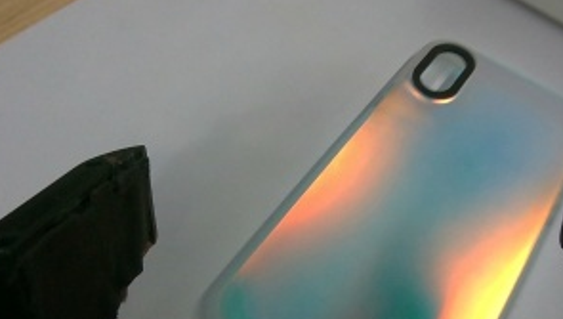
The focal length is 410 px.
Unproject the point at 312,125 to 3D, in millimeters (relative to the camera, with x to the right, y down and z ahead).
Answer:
(12, -14, 162)

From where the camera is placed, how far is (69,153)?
158mm

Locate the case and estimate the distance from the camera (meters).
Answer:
(411, 226), 0.141 meters

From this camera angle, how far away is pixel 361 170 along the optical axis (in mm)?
152

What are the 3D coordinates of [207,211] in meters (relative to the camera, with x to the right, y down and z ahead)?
(-0.025, 0.018, 0.146)

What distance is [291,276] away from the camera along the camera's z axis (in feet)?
0.442

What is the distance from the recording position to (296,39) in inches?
7.19

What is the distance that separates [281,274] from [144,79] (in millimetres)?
97

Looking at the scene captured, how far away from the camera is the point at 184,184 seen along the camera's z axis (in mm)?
151

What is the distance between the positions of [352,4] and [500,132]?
0.090m

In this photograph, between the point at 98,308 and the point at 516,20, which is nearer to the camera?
the point at 98,308

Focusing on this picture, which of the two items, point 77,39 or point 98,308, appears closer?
point 98,308

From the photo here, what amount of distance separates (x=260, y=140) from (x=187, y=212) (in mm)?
37

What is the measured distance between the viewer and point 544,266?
13.3cm

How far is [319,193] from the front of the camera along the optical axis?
148 mm

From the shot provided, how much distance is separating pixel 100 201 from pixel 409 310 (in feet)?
0.325

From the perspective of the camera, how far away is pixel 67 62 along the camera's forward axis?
0.584 feet

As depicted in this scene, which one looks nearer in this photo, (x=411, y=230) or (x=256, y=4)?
(x=411, y=230)
